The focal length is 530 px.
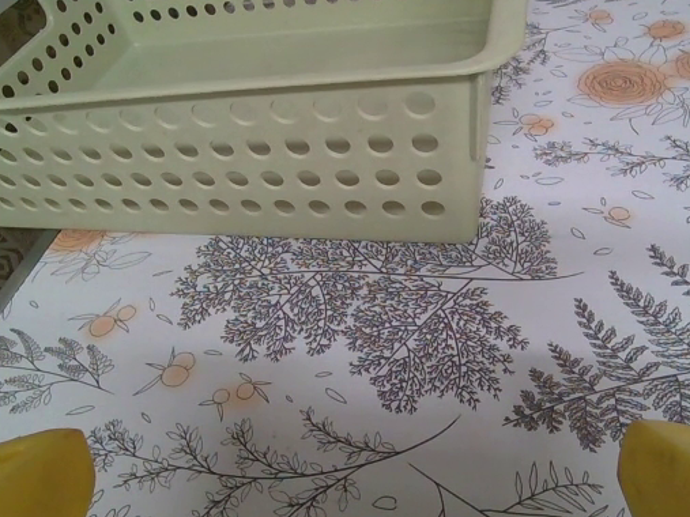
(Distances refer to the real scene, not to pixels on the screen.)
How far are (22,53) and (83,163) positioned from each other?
15.2cm

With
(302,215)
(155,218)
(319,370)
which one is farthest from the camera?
(155,218)

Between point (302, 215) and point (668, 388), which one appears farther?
point (302, 215)

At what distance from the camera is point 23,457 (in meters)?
0.080

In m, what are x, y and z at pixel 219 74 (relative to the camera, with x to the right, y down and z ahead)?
(-0.081, -0.119, 0.340)

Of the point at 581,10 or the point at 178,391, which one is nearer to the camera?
the point at 178,391

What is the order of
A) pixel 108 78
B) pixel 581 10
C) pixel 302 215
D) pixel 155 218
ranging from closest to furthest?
pixel 302 215 → pixel 155 218 → pixel 581 10 → pixel 108 78

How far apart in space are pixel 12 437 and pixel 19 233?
0.179 meters

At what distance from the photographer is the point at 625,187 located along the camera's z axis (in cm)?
21.7

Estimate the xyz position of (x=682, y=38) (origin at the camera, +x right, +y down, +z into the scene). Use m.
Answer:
(0.177, -0.116, 0.276)

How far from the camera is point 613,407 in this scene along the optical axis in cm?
16.0

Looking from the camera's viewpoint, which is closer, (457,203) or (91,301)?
(457,203)

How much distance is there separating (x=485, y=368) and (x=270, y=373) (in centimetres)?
7.5

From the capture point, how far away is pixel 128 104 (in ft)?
0.623

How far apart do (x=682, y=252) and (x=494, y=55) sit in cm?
10.6

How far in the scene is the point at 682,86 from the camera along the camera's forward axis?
251 mm

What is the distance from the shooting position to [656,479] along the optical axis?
0.274 ft

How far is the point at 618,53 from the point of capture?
0.914 feet

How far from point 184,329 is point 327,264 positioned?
0.208 feet

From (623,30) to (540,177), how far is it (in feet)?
0.427

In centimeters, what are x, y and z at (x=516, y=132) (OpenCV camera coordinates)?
(8.2, -6.0, 25.2)

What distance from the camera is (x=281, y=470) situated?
0.168 metres

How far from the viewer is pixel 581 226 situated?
208 mm
